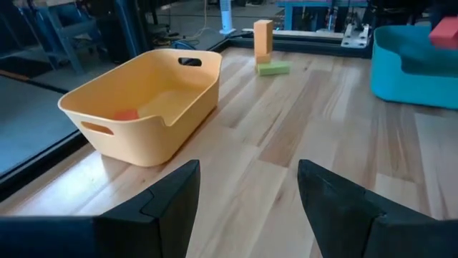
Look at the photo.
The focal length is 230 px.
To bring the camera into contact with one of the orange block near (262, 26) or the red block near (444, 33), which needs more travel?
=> The orange block
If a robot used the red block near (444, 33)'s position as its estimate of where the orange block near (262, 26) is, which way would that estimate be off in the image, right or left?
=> Right
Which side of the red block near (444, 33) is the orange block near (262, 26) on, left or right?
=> Left
